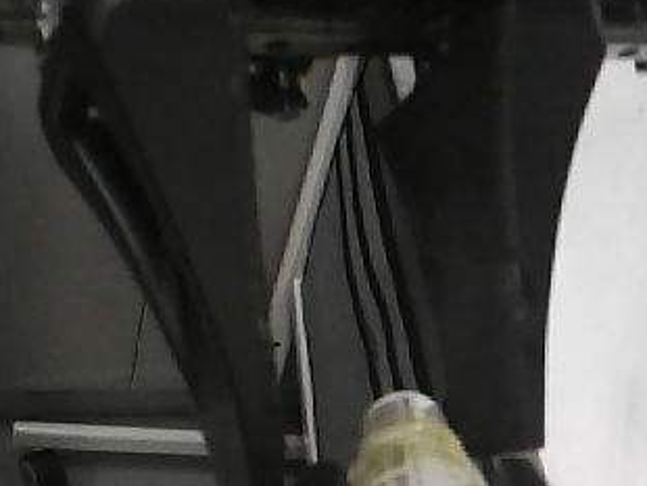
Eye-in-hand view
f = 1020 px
what is distance of point (38, 301) to the camera
Measure in cm. Tell me briefly. -> Estimated at 120.5 cm.
What is the distance between the camera and point (441, 347) in cm? Tell me briefly. -> Estimated at 17.5 cm.
depth from camera for point (209, 105)
Measure in cm. Tell me briefly. -> Around 14.1 cm.
